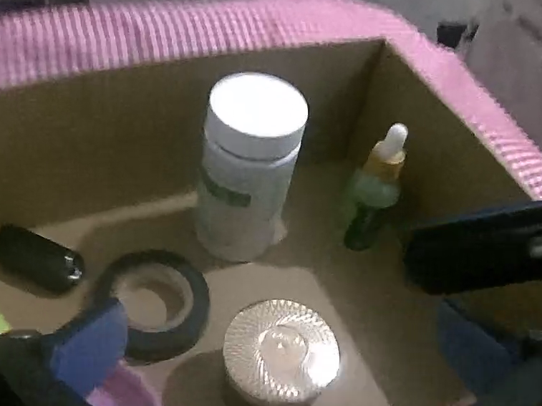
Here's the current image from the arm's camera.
<question>the depth at the white bottle located at x=258, y=116, in centimetres?</question>
<answer>26.5cm.</answer>
<question>What's the white bottle located at x=258, y=116's width, in centimetres?</question>
<answer>4.9cm.</answer>
<question>How far back from the lens is the cardboard box located at x=91, y=158, in centimetres?</question>
<answer>30.0cm.</answer>
<question>What's the camera depth reading for the gold-lidded jar, in centimetres?</question>
<answer>24.9cm.</answer>
